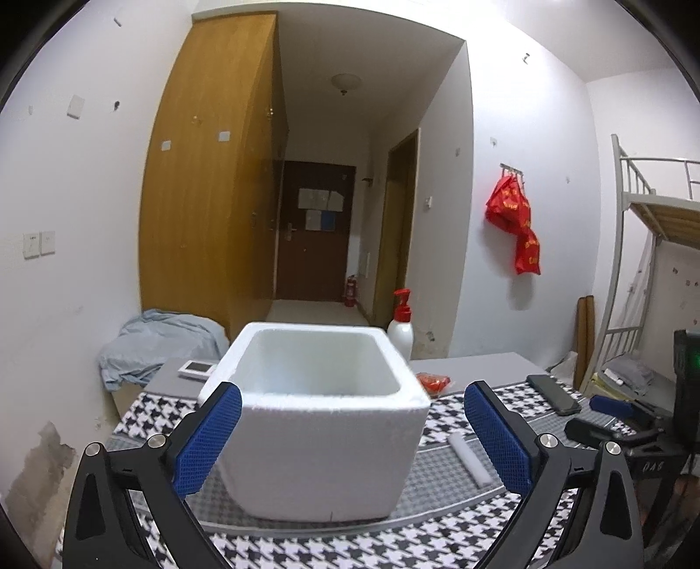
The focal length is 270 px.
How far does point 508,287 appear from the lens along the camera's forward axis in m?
1.505

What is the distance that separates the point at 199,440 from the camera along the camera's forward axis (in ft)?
0.226

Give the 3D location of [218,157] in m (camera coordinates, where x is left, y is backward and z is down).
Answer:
(0.694, -1.122, -0.765)

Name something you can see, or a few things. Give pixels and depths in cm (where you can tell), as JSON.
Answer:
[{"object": "foam box", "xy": [323, 446], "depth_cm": 18.1}, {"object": "houndstooth cloth", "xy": [306, 543]}]

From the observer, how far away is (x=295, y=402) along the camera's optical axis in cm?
17.7

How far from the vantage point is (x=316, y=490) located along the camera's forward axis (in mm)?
195

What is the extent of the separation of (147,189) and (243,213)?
64.7 cm

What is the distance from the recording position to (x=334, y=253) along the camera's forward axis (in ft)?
12.811

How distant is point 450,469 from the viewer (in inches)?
11.72

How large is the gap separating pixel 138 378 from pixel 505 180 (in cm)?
211.1

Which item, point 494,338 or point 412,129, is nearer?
point 494,338

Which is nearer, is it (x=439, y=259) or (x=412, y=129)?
(x=439, y=259)

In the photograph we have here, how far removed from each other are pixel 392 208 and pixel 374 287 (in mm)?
915

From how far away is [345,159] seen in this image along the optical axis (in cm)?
356.5

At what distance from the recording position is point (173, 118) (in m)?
0.985

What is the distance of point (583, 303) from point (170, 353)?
290.2 centimetres

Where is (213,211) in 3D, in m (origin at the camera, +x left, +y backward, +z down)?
(0.716, -1.197, -0.481)

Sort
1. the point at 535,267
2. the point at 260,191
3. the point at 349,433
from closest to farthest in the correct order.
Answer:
the point at 349,433, the point at 535,267, the point at 260,191
